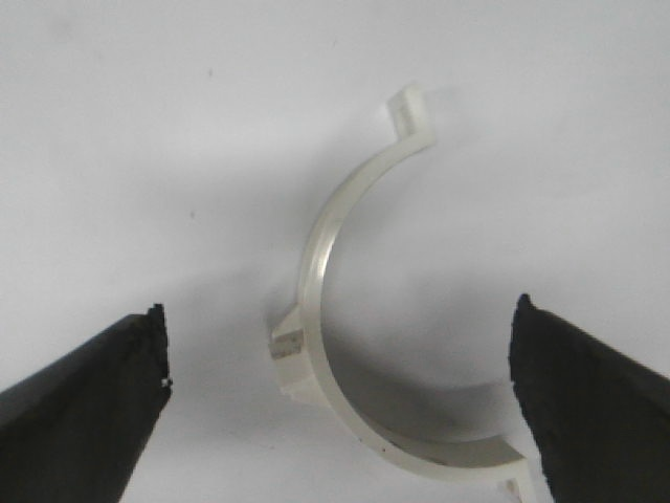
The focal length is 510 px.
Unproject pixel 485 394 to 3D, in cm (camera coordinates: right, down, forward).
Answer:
(5.6, 6.2, 19.4)

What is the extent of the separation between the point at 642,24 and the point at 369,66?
11.5 centimetres

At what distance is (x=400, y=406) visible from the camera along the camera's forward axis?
0.616ft

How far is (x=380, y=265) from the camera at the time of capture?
0.619ft

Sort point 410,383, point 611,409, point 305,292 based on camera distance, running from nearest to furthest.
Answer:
1. point 611,409
2. point 305,292
3. point 410,383

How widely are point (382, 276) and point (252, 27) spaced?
10.0 centimetres

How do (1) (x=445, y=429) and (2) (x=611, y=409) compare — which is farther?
(1) (x=445, y=429)

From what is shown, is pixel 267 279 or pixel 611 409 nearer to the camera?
pixel 611 409

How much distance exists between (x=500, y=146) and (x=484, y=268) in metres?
0.047

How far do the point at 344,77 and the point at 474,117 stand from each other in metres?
0.052

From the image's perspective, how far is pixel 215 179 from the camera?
0.589ft

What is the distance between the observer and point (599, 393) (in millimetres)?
82

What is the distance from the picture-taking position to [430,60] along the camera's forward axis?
0.631 ft

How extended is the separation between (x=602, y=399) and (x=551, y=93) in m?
0.150

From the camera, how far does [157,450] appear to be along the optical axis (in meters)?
0.176

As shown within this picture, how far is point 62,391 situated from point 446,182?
149 millimetres

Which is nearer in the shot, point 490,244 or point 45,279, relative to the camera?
point 45,279

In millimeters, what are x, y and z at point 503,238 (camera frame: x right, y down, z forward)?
(64, 4, 197)

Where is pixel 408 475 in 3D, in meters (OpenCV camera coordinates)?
(0.027, 0.090, 0.189)

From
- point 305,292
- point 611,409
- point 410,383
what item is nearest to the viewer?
point 611,409

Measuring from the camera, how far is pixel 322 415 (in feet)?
0.606

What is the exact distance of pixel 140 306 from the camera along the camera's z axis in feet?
0.576

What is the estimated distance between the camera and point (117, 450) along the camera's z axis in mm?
87
